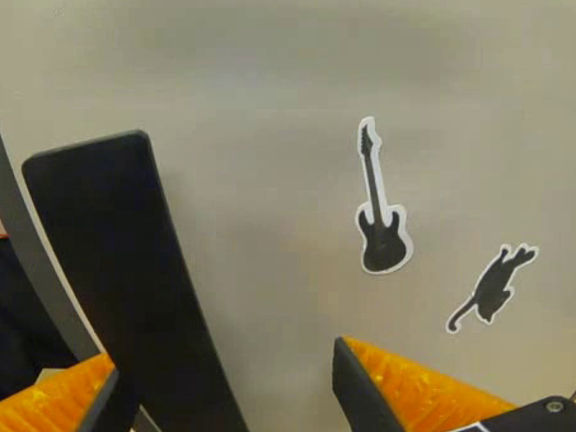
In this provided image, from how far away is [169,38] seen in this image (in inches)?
4.18

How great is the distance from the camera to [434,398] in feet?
0.35

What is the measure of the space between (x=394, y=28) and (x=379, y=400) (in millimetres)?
132

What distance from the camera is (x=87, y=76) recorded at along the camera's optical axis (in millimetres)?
104

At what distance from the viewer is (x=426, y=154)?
142 mm

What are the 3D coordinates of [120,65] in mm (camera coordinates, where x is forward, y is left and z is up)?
(106, 48, 50)

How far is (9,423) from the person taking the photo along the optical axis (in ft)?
0.26

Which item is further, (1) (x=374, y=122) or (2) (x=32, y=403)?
(1) (x=374, y=122)

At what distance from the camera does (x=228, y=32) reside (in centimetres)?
10.9

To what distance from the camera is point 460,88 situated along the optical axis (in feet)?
0.44

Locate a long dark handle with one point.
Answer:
[134,287]

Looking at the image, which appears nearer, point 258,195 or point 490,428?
point 490,428

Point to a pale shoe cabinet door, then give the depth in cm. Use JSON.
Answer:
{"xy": [318, 84], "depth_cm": 12.2}

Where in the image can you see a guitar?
(378,214)

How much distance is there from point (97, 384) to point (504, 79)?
0.616 feet

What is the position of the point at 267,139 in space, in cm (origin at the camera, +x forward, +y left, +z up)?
(12.6, 0.6, 2.7)

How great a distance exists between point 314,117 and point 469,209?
3.11 inches

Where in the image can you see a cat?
[492,287]

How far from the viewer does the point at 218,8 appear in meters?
0.11

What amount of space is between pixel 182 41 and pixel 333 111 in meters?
0.05

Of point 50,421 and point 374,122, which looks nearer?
point 50,421
